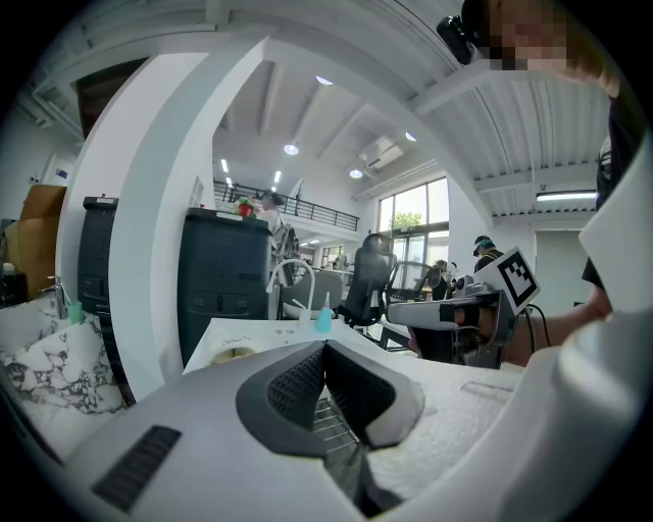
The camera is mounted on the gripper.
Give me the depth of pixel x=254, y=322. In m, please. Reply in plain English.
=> It's roughly 0.70 meters from the lens.
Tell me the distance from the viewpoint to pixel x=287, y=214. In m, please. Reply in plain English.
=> Its depth is about 5.93 meters.
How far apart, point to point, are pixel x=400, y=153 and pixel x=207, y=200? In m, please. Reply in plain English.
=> They're about 6.18 meters apart.
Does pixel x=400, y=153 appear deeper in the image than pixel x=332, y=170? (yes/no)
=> no
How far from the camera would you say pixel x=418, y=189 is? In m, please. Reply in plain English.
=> Roughly 5.09 meters.
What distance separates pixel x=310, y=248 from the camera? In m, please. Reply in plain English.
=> 6.90 meters, roughly.
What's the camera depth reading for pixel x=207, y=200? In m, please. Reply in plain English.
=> Estimated at 2.52 meters.
